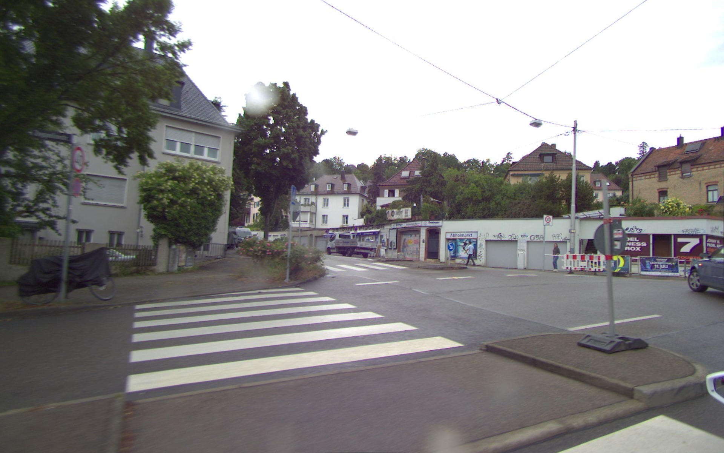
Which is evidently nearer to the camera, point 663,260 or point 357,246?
point 663,260

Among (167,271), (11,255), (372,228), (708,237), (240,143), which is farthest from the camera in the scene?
(372,228)

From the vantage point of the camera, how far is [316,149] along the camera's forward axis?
104 ft

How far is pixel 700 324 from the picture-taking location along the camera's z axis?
6226mm

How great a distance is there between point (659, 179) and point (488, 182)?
2611 centimetres

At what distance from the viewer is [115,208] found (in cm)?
2025

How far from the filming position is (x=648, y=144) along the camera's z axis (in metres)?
51.0

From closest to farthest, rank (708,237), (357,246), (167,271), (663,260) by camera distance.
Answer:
(167,271) → (663,260) → (708,237) → (357,246)

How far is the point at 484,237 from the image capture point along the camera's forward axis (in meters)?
28.9

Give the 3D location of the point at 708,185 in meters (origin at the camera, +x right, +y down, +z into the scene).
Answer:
(38.29, -4.66, 41.39)

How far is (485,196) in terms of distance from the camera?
36225mm

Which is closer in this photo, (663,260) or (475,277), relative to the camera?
(475,277)

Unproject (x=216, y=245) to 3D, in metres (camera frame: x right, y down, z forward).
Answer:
(-8.86, 0.96, 22.15)

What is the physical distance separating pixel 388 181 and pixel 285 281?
44.6m

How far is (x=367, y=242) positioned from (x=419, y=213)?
5.33 metres

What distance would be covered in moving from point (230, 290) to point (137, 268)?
7544 mm

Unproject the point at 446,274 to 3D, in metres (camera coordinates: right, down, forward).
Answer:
(2.93, 1.57, 13.38)

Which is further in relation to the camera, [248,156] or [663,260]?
[248,156]

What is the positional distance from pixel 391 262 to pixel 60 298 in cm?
1345

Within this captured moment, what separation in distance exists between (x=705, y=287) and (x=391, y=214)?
27482 mm

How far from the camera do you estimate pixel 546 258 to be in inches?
1024

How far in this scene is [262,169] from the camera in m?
28.0

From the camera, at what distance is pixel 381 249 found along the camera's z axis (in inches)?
1280
